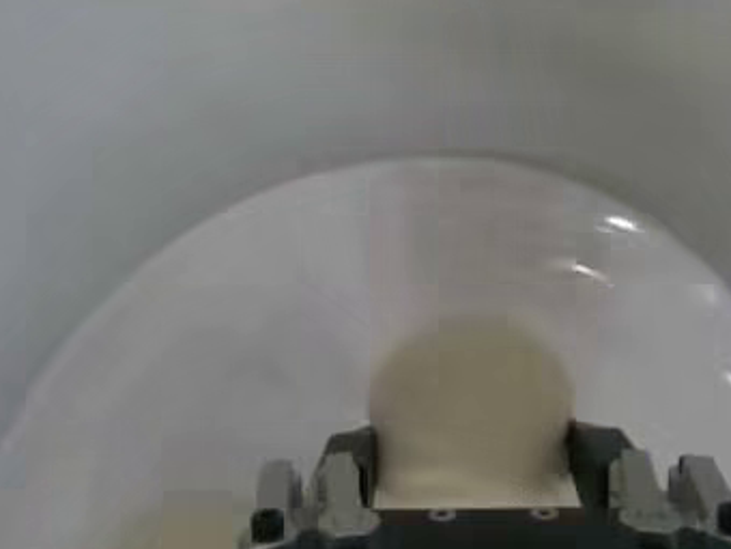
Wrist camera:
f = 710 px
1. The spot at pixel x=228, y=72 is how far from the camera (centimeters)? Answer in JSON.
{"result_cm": 26.6}
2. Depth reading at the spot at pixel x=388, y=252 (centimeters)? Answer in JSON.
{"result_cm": 25.6}
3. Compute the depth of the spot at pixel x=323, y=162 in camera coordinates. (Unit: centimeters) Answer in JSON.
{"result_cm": 26.9}
